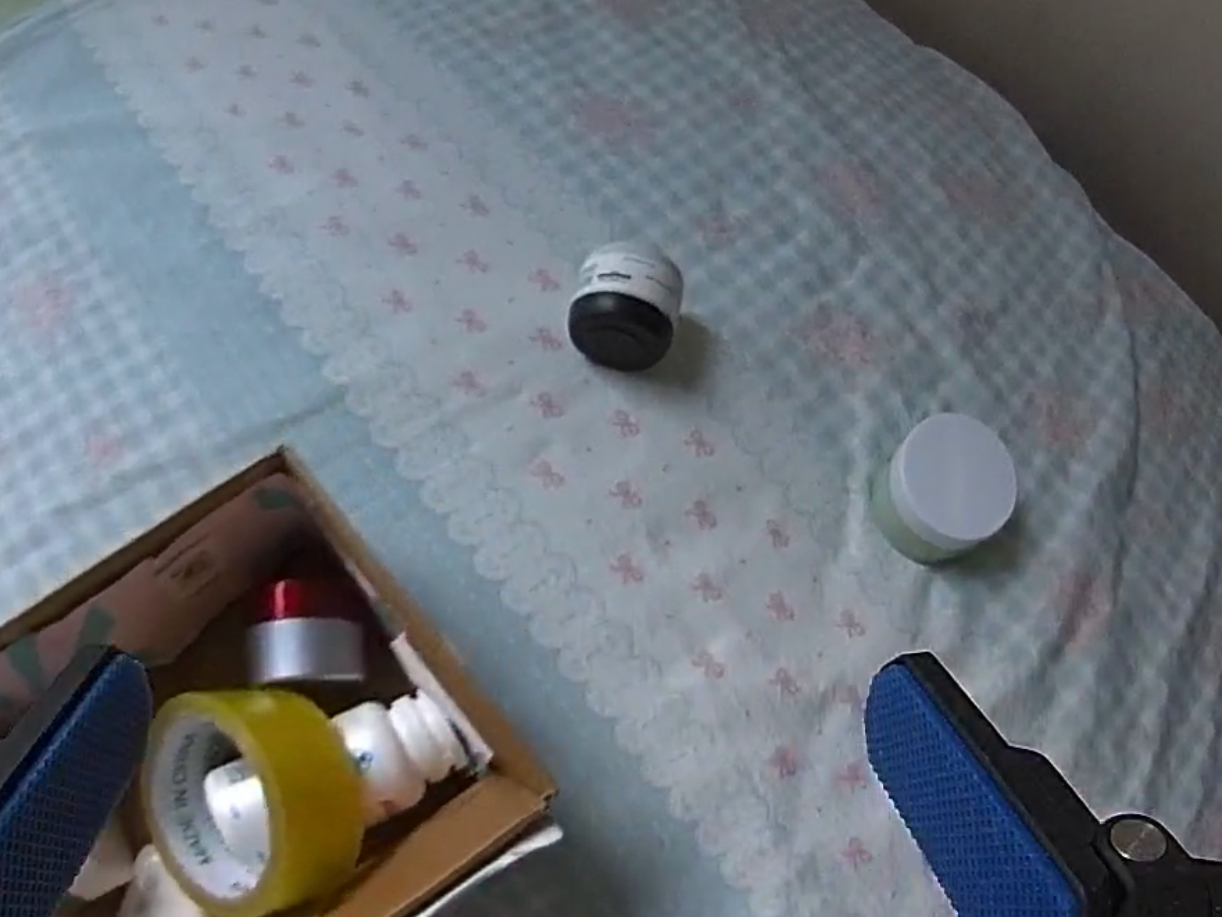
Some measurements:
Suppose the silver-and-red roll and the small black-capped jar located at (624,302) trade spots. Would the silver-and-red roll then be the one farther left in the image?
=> No
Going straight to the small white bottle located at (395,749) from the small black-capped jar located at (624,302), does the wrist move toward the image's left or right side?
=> Left
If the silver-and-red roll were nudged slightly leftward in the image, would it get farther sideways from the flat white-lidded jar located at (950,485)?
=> Yes
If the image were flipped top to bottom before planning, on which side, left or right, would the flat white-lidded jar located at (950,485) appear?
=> Right
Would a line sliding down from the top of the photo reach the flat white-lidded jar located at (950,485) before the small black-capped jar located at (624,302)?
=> No
